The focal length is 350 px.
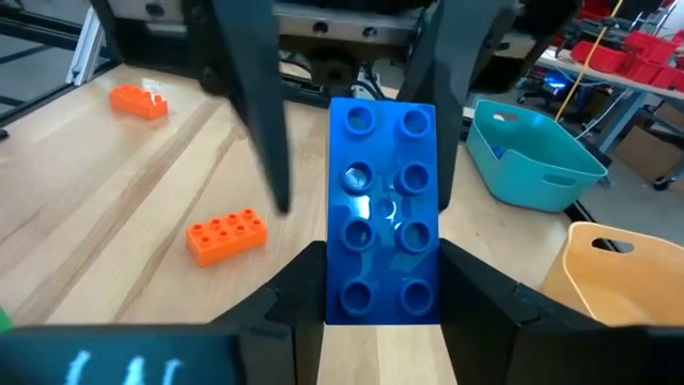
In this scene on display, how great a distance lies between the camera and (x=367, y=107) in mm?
104

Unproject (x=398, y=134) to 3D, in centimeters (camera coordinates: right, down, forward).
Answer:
(1.6, -1.8, 10.5)

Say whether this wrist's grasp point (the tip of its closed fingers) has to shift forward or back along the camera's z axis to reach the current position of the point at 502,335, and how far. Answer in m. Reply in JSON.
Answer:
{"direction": "back", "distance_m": 0.047}

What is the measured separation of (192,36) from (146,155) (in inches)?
12.33

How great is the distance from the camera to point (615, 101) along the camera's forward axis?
2689 mm

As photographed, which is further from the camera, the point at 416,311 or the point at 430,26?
the point at 430,26

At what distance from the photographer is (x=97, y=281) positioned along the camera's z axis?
258mm

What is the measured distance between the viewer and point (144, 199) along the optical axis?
335 millimetres

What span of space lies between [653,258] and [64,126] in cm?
64.7

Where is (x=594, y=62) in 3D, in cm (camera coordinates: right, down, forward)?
(155.3, -81.1, 211.8)

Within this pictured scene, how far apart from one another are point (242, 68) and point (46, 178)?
1.103ft

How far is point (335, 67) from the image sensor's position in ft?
0.542

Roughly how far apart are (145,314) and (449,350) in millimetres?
238

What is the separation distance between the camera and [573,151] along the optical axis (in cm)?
50.6

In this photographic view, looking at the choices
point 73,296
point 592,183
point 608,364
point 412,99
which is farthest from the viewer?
point 592,183

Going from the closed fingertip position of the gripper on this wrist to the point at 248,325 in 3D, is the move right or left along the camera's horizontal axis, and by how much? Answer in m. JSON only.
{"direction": "left", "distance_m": 0.026}

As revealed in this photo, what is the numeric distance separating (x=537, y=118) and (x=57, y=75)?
733mm

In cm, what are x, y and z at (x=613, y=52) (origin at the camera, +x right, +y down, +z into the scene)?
(163.9, -85.3, 207.5)

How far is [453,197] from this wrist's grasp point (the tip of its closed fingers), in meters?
0.378

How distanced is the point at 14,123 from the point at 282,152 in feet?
1.461

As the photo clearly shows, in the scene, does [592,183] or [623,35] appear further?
[623,35]

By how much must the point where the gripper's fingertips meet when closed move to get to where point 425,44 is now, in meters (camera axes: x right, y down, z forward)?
(0.021, -0.075, 0.022)

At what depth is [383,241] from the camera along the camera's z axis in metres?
0.098

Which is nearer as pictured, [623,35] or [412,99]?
[412,99]

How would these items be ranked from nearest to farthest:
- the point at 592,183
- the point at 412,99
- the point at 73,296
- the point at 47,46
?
the point at 412,99 → the point at 73,296 → the point at 592,183 → the point at 47,46

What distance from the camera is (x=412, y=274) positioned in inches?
3.82

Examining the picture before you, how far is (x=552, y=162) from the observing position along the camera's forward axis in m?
0.542
